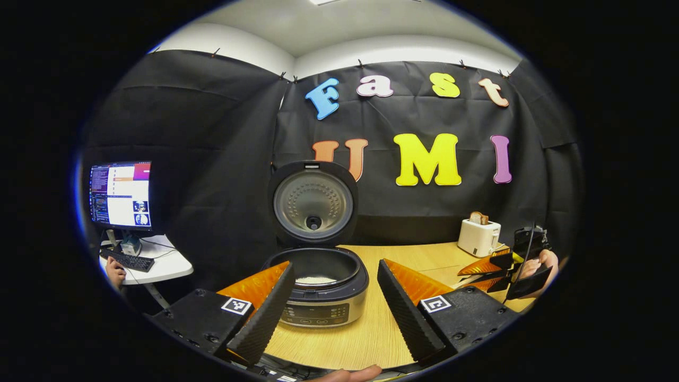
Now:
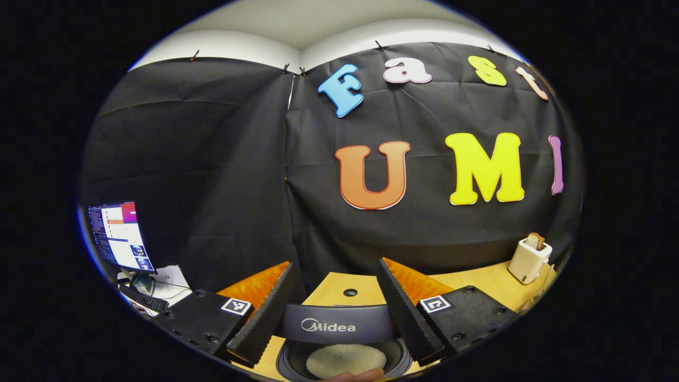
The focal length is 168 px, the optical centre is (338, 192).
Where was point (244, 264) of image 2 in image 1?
[228, 232]
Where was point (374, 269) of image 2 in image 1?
[338, 237]
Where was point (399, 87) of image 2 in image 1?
[366, 99]
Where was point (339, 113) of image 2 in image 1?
[319, 117]
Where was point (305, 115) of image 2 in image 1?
[292, 116]
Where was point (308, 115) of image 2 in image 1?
[295, 116]
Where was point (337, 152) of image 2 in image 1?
[314, 145]
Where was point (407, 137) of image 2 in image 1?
[366, 136]
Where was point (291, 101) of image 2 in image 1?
[282, 103]
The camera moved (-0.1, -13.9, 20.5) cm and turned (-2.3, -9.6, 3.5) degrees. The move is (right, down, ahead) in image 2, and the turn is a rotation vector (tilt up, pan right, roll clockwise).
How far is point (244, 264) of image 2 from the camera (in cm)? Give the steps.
Match in image 1: (228, 232)
Lens distortion: too large to triangulate
Depth by eye ≈ 63.5 cm
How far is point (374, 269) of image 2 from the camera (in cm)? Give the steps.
Match in image 1: (338, 237)
Lens distortion: too large to triangulate
Depth by eye ≈ 63.9 cm
